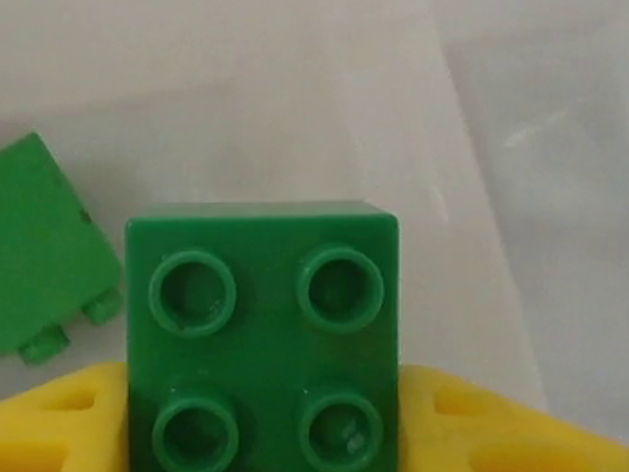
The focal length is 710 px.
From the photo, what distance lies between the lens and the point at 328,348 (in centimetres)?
8.2

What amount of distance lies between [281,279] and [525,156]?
15.3 centimetres

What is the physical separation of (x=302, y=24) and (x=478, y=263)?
53mm

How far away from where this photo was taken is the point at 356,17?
0.125 metres

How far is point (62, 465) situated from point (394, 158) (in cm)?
7.5

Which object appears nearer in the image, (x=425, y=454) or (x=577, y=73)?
(x=425, y=454)

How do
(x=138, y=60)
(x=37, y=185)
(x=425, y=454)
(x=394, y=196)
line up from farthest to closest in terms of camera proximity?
(x=138, y=60)
(x=37, y=185)
(x=394, y=196)
(x=425, y=454)

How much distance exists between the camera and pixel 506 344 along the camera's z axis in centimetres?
12.1

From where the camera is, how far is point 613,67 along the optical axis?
0.229m

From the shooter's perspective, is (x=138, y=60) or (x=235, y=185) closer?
(x=138, y=60)

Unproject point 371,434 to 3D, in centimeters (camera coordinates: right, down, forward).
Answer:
(0.6, 2.2, 8.1)

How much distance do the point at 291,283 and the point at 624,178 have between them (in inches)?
6.85

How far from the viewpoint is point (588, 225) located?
21.8cm

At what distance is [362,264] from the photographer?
0.080 metres

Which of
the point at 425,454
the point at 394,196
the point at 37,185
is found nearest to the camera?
the point at 425,454

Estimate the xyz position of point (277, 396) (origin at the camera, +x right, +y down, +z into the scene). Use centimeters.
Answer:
(-0.4, 1.8, 8.2)

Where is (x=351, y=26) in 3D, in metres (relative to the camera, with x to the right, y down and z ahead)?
(0.007, -0.037, 0.124)

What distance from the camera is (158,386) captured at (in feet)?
0.265

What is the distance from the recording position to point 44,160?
150mm

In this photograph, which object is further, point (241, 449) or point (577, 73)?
point (577, 73)

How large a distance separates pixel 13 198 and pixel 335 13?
7.9 cm

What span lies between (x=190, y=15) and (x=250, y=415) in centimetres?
9.7

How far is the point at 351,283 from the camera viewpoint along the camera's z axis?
0.082m
